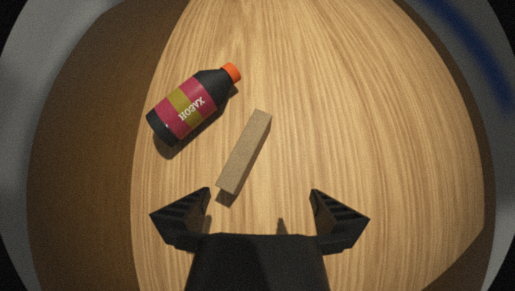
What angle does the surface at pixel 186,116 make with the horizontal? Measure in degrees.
56 degrees
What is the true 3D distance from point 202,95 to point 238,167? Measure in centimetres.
9.1 cm
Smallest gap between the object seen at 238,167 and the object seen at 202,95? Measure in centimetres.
4.5 cm
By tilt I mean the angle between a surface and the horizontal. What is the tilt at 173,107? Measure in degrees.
18 degrees
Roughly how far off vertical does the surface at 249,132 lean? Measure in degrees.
90 degrees
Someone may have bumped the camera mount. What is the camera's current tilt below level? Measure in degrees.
73 degrees
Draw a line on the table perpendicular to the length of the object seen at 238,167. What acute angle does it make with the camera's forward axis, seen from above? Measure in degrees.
65 degrees
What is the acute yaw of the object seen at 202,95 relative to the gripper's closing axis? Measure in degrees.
44 degrees
